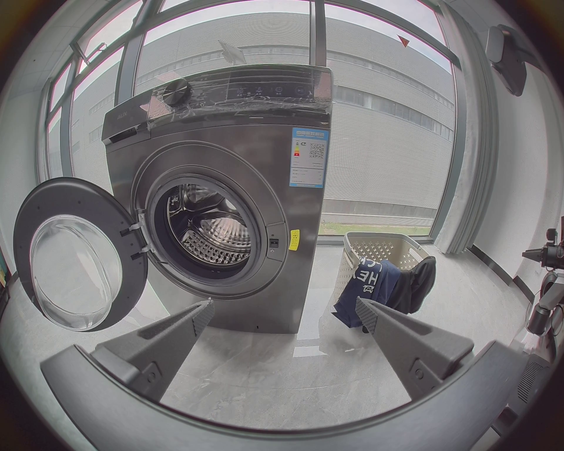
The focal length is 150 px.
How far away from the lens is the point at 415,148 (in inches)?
37.17

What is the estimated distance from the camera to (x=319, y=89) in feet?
0.68

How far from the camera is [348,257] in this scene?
22.85 inches

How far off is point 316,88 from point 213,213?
0.60 metres

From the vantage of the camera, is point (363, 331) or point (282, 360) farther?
point (363, 331)

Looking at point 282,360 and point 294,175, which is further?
point 282,360

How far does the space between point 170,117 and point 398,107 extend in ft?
4.67

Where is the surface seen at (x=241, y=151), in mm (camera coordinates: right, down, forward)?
(-78, -138, 263)

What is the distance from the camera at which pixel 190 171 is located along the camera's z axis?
0.28m

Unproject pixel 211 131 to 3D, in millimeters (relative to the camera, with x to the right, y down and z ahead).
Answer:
(-135, -176, 243)

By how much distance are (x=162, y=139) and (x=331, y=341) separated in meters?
0.86

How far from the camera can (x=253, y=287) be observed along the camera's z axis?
0.43 metres

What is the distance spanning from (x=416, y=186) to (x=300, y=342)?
150.3 centimetres

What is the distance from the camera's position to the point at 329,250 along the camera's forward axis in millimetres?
1161

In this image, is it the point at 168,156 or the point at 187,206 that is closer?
the point at 168,156

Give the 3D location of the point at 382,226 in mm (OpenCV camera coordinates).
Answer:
(910, 8, 1256)

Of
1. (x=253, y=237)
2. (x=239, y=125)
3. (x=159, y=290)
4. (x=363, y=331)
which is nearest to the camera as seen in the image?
(x=239, y=125)

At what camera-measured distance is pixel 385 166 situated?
3.355 feet

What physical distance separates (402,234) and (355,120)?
0.82 meters

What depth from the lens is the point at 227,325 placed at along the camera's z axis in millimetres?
534

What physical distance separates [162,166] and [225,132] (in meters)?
0.17

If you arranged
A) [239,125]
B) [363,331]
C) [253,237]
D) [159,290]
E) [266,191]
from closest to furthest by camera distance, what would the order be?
[239,125] < [266,191] < [253,237] < [159,290] < [363,331]

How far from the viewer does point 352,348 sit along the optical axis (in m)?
0.50
